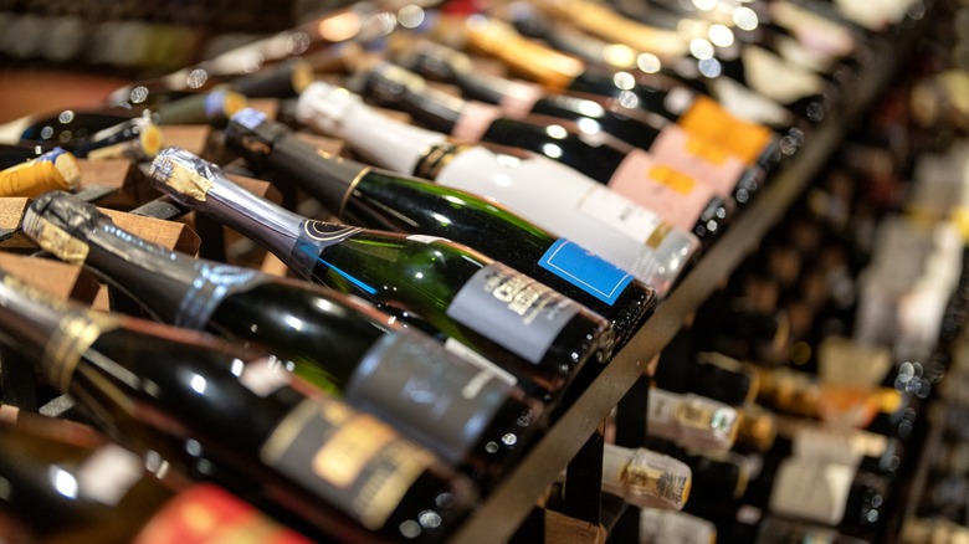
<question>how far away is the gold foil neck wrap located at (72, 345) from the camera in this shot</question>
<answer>about 75.4 cm</answer>
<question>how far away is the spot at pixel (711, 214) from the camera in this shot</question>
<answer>about 105.7 cm</answer>
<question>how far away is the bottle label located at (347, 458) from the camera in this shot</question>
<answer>about 68.0 cm</answer>
